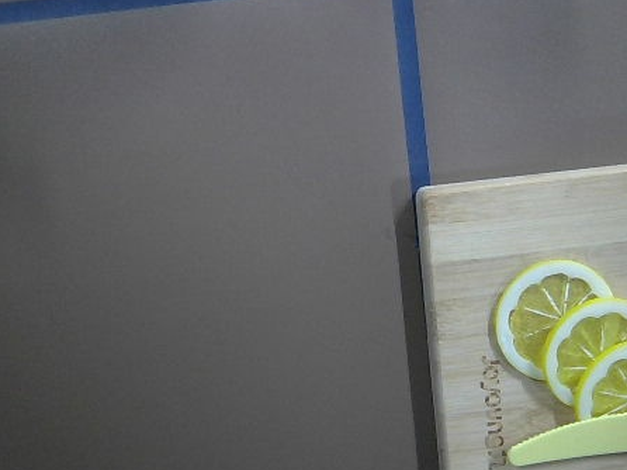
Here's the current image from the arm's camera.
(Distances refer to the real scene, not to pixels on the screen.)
The Euclidean distance from point 336,38 to point 564,231 measures 5.8 in.
Point 350,241 sits 13.1 in from the camera.
The z-distance from the camera to point 210,414 is 13.5 in.
The depth at point 204,213 is 13.0 in.
